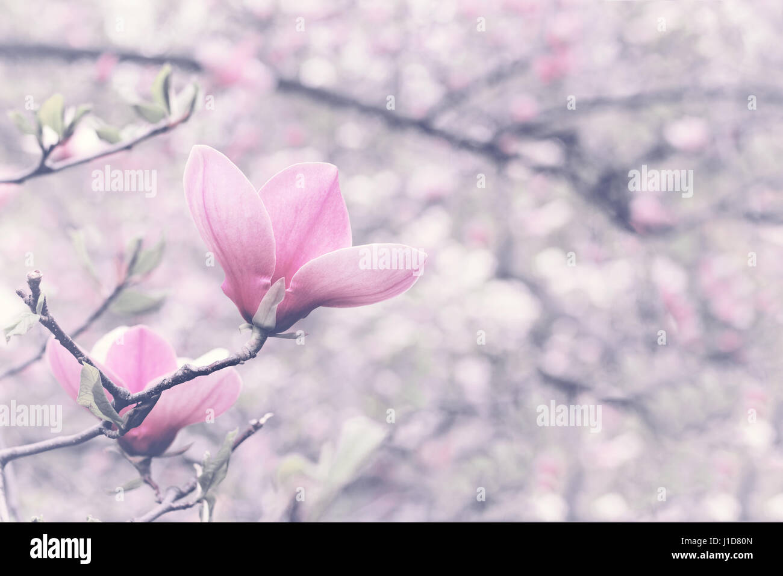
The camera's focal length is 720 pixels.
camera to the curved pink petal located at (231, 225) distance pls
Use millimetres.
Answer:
286 millimetres, roughly.
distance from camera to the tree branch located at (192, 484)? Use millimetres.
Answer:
Around 349 millimetres.
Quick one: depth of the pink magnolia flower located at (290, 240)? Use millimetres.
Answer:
Maybe 303 millimetres.
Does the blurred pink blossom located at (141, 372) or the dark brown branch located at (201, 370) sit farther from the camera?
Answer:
The blurred pink blossom.
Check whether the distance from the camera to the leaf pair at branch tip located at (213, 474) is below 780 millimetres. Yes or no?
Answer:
Yes.
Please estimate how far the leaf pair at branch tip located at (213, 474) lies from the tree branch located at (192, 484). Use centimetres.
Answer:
About 3.1 centimetres apart.
